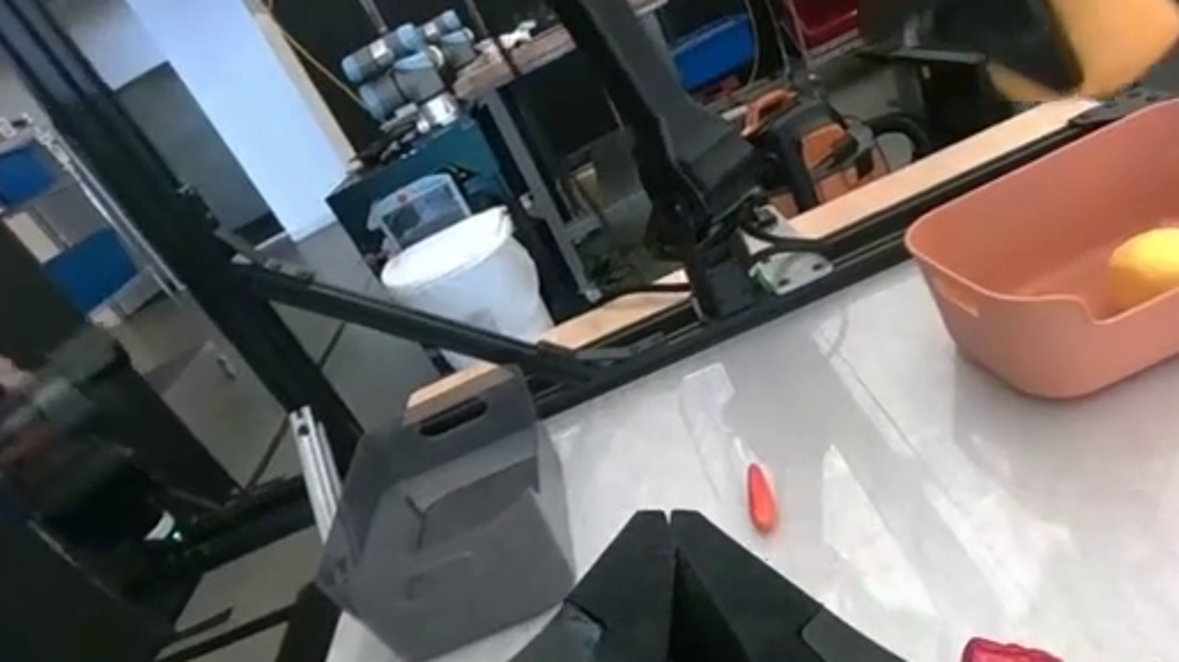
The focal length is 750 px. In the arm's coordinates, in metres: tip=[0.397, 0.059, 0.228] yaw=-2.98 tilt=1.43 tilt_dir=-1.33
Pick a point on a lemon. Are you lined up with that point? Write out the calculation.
Lemon: pixel (1164, 258)
Spot straight below the gripper: below the picture
Error right in the picture ≈ 0.230 m
Error up in the picture ≈ 0.297 m
Picture right, in the arm's axes = (cos(yaw), sin(yaw)) = (cos(-2.98), sin(-2.98)) = (-0.987, -0.161)
Picture up, in the arm's axes = (-sin(yaw), cos(yaw)) = (0.161, -0.987)
Move = error right × picture right + error up × picture up = 0.230 × (-0.987, -0.161) + 0.297 × (0.161, -0.987) = (-0.179, -0.330) m
Target = tip + move = (0.397, 0.059) + (-0.179, -0.330) = (0.218, -0.271) m
Distance to move = √((-0.179)² + (-0.330)²) = 0.375 m
Lined up (within 0.02 m)? 0.375 ≥ 0.02, so no
